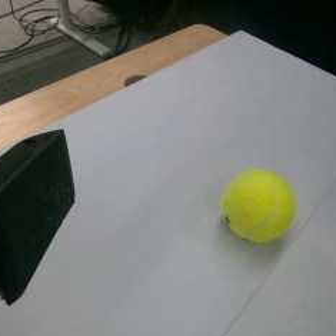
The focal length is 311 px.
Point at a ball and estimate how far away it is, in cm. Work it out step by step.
Position in the image: (259, 204)
Opposite edges: (222, 205), (295, 205)
Size in pixels = 295 − 222 = 73 px
Actual size ≈ 6.4 cm
Depth = focal length × actual size ÷ size in pixels = 311 × 6.4 ÷ 73 = 27.3 cm
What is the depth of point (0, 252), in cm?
6.5
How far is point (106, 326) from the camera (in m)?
0.237
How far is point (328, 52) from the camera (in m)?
1.054
